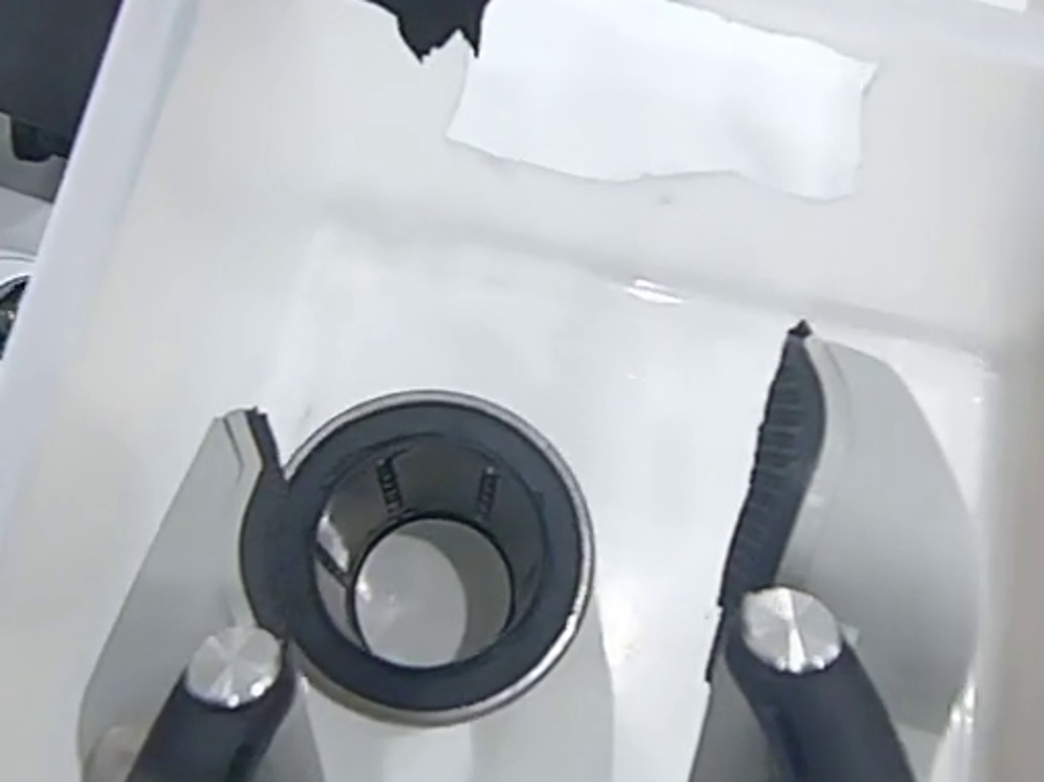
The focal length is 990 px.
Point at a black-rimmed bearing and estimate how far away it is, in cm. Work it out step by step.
Pixel: (342, 496)
Edge pixels: (364, 408), (492, 707)
Size in pixels = √((492 − 364)² + (707 − 408)²) = 325 px
Actual size ≈ 5.0 cm
Distance = focal length × actual size ÷ size in pixels = 990 × 5.0 ÷ 325 = 15.2 cm
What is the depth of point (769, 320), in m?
0.243
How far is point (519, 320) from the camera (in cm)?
23.8
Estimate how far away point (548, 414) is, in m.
0.232
